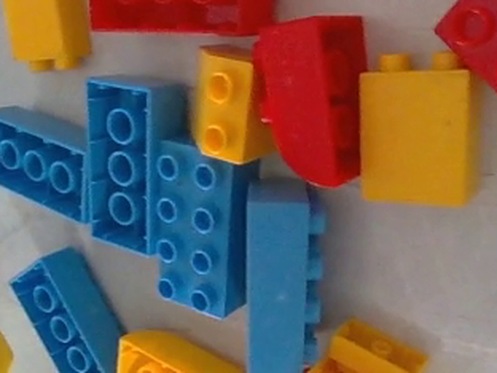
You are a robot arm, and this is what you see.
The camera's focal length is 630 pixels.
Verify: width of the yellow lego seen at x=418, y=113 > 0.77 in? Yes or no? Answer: Yes.
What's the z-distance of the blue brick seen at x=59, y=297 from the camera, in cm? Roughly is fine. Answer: Roughly 28 cm.
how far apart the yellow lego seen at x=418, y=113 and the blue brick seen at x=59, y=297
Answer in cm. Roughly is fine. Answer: About 18 cm apart.
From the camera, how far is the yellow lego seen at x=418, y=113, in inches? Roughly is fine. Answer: 7 in.
